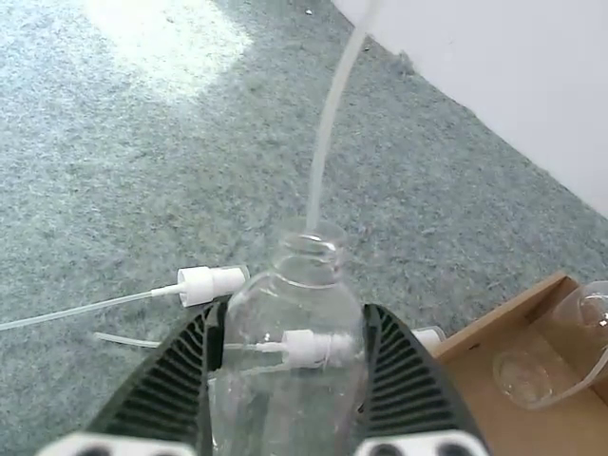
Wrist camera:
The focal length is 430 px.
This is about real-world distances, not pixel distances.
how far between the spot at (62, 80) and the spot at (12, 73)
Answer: Approx. 3.9 cm
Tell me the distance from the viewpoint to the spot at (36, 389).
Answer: Approx. 21.8 cm
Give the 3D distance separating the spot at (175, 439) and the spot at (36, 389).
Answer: Approx. 18.5 cm
